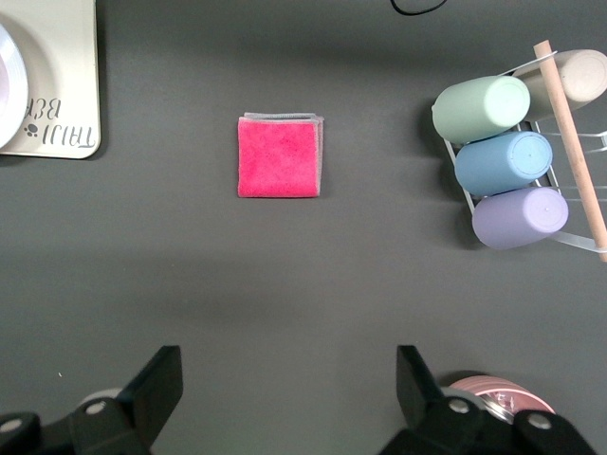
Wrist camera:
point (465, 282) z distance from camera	58.0 cm
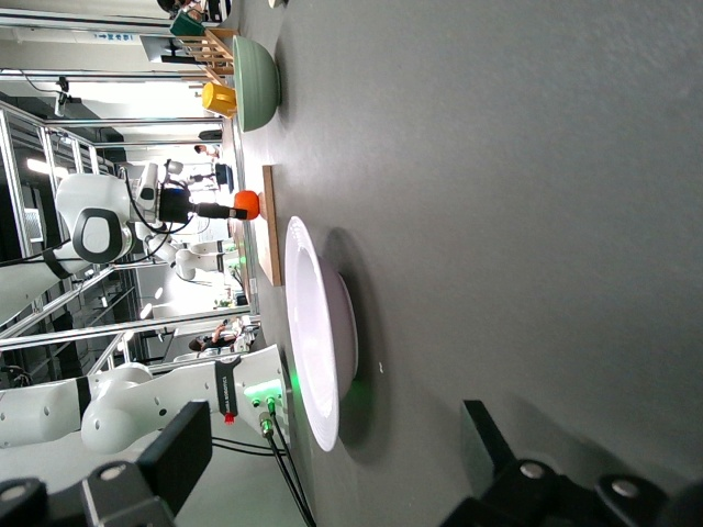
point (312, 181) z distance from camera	47.3 cm
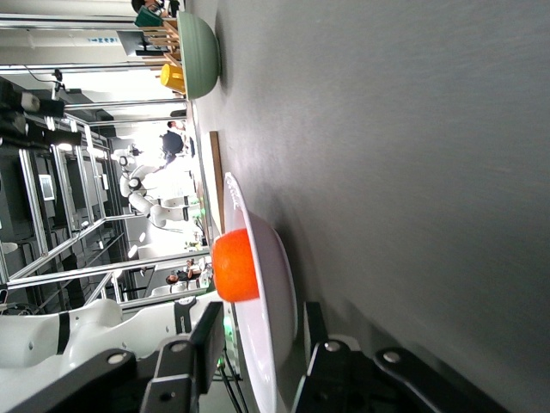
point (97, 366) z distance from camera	10.5 cm
